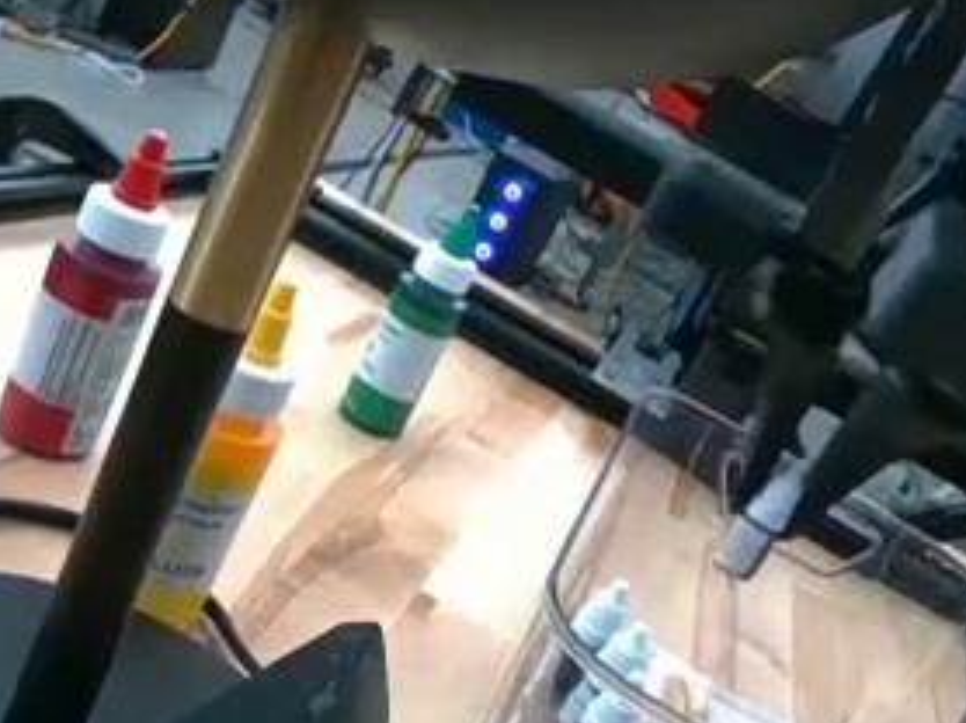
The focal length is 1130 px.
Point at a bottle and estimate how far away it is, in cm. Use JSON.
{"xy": [102, 276], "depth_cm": 39.1}
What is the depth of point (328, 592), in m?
0.43
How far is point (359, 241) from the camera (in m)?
0.81
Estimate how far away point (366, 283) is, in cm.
79.1
